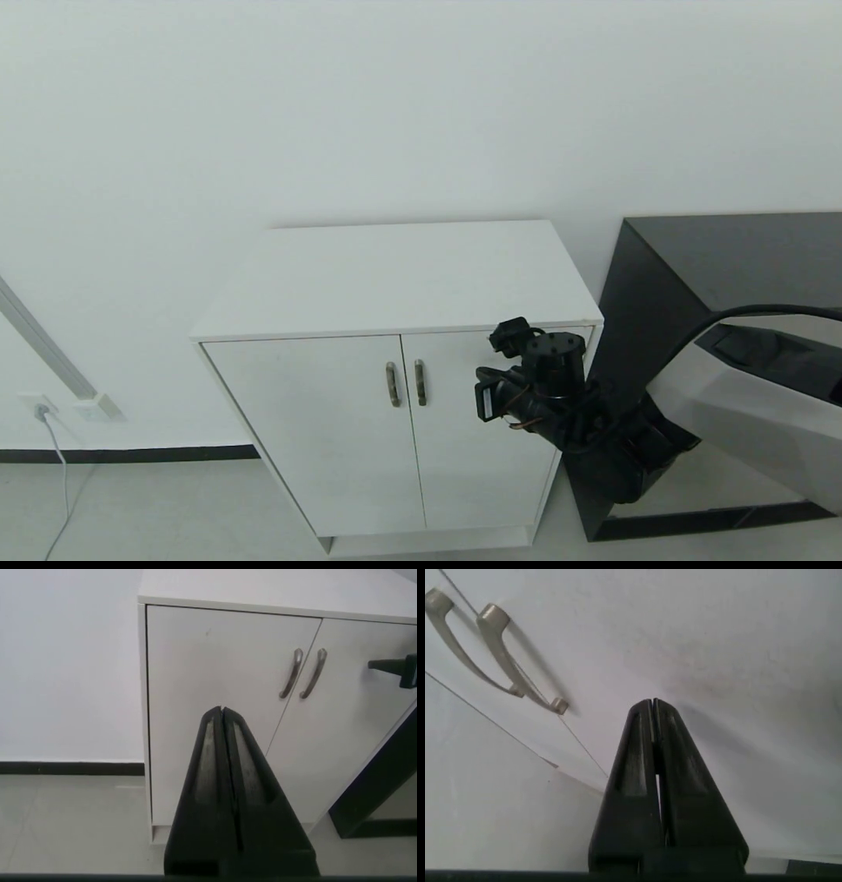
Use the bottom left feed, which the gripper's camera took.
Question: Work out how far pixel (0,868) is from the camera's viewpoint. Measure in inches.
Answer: Estimated at 28.7 inches.

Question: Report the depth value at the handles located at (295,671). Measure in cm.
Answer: Approximately 41.2 centimeters.

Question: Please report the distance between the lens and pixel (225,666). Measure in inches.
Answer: Somewhere near 15.9 inches.

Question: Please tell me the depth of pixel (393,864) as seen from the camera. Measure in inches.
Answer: It's 35.9 inches away.

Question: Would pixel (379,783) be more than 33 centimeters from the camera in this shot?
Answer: yes

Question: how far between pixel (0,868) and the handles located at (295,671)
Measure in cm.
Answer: That's roughly 87.7 centimeters.

